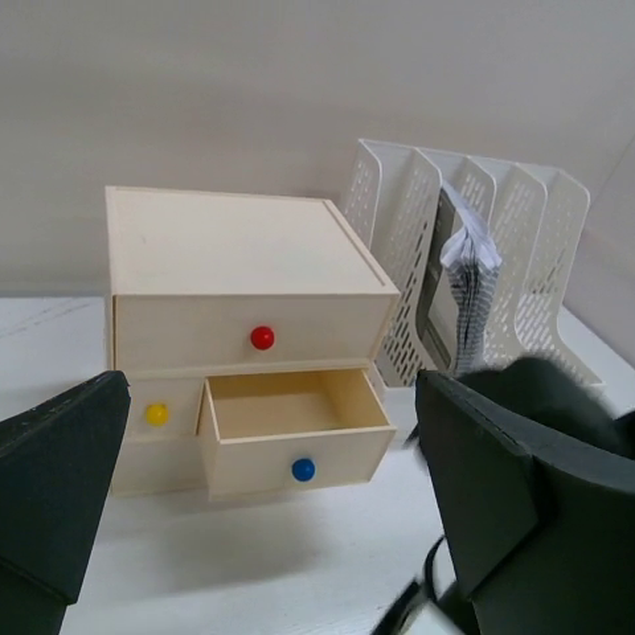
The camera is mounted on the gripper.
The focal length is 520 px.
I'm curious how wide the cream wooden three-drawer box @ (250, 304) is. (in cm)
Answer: 22.6 centimeters.
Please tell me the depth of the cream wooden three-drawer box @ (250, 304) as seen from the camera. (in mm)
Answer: 390 millimeters.
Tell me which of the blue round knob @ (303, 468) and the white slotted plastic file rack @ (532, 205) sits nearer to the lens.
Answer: The blue round knob.
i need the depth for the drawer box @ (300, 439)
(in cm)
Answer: 40.0 centimeters.
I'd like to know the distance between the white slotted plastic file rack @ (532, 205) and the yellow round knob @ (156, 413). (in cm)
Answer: 57.5 centimeters.
